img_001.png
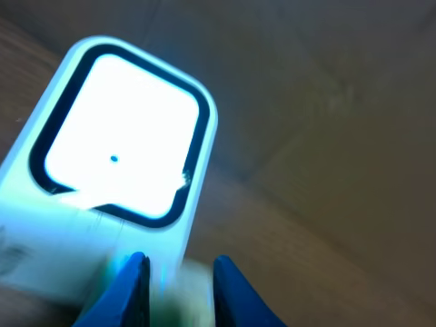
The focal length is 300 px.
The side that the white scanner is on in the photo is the left.
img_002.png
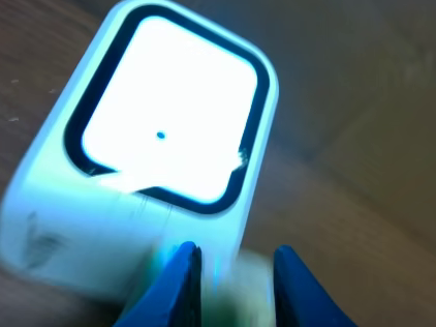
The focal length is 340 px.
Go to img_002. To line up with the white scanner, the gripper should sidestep left.
